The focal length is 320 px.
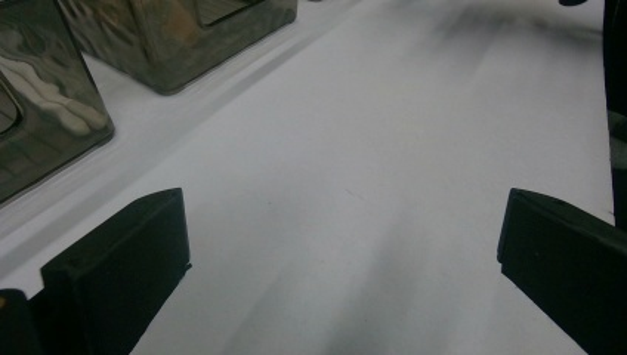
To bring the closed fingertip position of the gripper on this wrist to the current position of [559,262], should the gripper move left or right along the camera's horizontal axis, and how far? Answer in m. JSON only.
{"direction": "right", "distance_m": 0.043}

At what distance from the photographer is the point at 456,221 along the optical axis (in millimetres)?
167

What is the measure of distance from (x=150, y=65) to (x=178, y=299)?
0.14m

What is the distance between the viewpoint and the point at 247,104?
0.21m

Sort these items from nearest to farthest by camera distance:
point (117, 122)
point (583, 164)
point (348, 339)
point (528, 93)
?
1. point (348, 339)
2. point (117, 122)
3. point (583, 164)
4. point (528, 93)

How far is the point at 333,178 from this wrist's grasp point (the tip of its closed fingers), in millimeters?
62

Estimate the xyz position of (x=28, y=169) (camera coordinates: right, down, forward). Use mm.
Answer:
(-129, -4, 144)

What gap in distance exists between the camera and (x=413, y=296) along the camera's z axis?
0.14 meters

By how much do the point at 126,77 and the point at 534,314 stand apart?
262 millimetres

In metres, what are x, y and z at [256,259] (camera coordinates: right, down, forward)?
(-0.025, 0.036, 0.142)

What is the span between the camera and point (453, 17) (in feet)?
1.06

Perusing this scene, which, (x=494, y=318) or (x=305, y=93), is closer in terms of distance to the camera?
(x=494, y=318)

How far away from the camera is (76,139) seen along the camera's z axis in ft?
0.52

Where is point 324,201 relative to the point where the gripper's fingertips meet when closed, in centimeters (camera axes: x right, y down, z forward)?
(-0.4, 0.5, 5.2)

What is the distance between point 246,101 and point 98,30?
0.316 ft

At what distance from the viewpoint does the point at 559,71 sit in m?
0.28

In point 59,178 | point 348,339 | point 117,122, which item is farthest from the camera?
point 117,122

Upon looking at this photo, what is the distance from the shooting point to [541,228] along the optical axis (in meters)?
0.07

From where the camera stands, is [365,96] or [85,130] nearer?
[85,130]

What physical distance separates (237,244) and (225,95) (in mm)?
108

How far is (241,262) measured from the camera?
140 millimetres

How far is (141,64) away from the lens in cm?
19.0

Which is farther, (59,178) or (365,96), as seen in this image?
(365,96)

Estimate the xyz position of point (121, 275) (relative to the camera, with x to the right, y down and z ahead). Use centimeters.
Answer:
(-3.7, 1.9, 6.1)

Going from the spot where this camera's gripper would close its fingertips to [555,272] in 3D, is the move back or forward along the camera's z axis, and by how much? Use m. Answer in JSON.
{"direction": "back", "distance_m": 0.044}

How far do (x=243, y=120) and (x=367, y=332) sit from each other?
0.13m

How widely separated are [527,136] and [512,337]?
14.2cm
